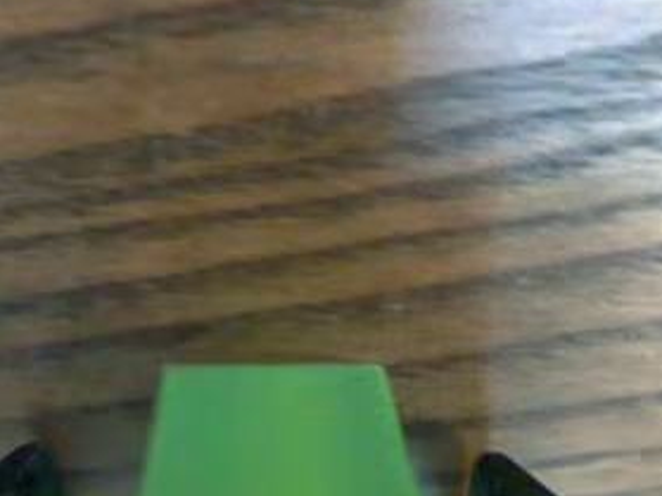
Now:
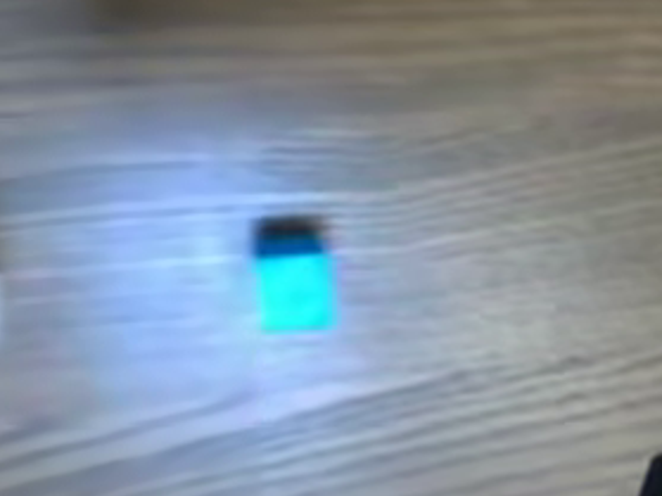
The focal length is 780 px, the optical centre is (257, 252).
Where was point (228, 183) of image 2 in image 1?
out of view
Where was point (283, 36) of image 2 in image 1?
out of view
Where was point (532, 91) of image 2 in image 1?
out of view
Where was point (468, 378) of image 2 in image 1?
out of view
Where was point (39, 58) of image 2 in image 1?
out of view
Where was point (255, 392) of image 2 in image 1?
out of view
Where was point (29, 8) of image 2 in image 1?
out of view
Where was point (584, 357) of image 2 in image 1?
out of view
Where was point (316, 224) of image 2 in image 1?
out of view
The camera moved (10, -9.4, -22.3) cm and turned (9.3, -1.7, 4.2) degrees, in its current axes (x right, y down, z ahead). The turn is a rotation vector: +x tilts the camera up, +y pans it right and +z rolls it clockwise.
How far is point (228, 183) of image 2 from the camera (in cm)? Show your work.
Match in image 1: out of view, so can't triangulate
Estimated depth ≈ 27.4 cm
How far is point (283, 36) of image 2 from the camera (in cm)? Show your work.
Match in image 1: out of view, so can't triangulate
Estimated depth ≈ 26.2 cm
